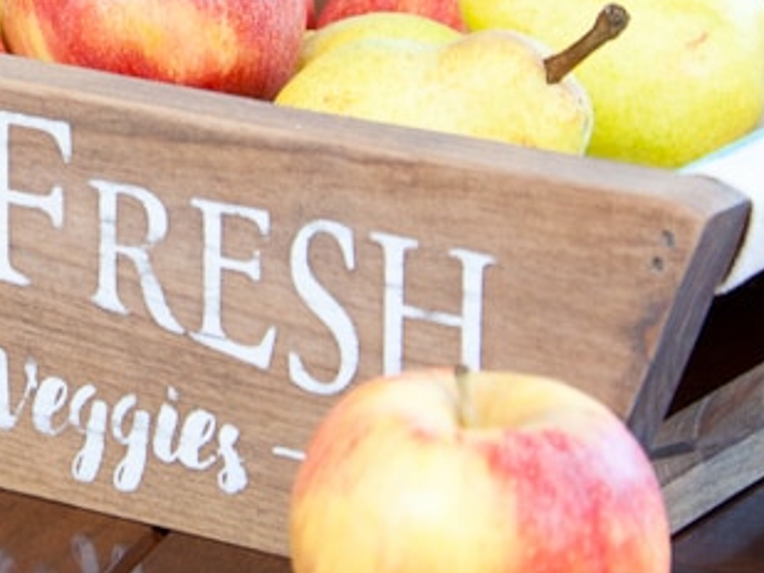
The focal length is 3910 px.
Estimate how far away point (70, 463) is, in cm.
90.3
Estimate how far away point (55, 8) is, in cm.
99.5
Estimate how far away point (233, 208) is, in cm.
86.8
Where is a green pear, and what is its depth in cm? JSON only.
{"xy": [668, 30], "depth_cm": 98.5}
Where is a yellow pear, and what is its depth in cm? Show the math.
Position in the image: (461, 85)
Edges: (288, 82), (584, 90)
Apparent span = √((584 - 288)² + (90 - 82)²) = 296 px
Physical span ≈ 7.0 cm
Distance = focal length · physical span / apparent span = 3910 · 7.0 / 296 = 92.5 cm
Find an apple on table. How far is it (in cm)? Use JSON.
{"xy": [478, 556], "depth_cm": 77.3}
